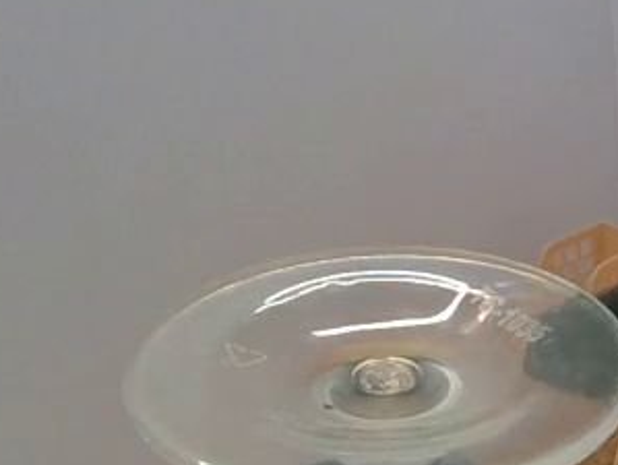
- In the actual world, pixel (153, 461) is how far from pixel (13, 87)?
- 32.7 centimetres.
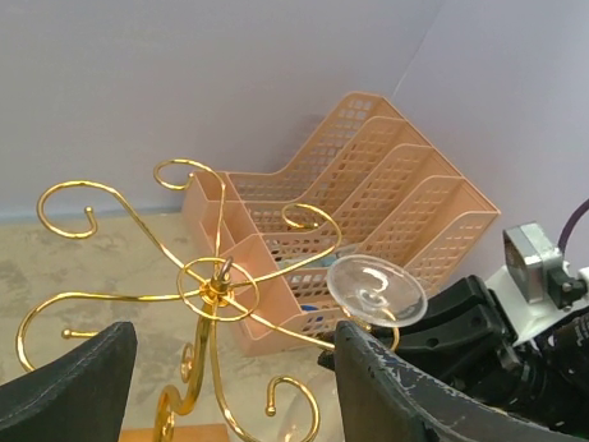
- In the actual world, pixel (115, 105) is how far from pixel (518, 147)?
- 64.5 centimetres.
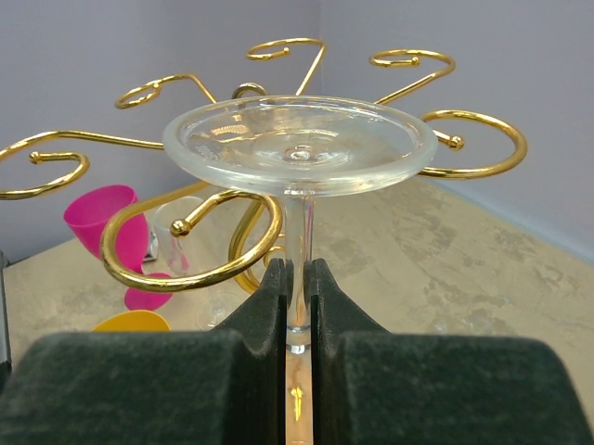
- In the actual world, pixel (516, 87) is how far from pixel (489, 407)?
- 61.5 centimetres.
